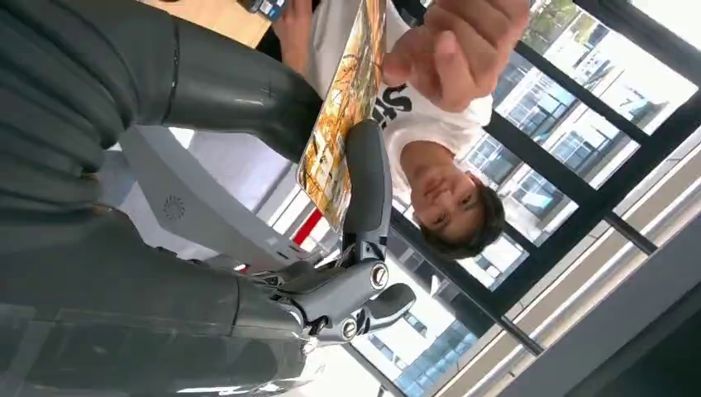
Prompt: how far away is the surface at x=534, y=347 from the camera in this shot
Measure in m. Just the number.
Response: 3.321

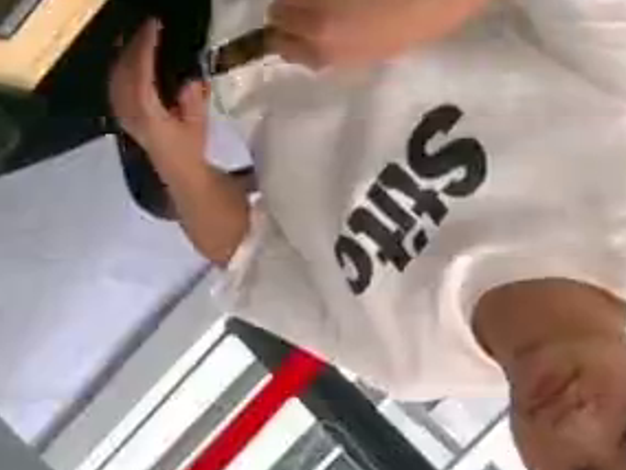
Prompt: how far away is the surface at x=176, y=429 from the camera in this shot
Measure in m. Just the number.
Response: 3.917

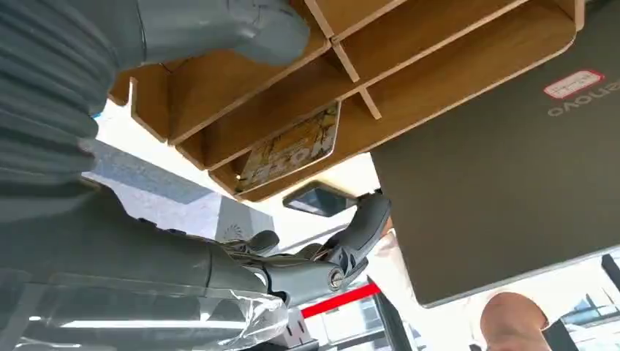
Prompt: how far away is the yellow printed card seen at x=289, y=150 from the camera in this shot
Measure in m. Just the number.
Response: 0.151

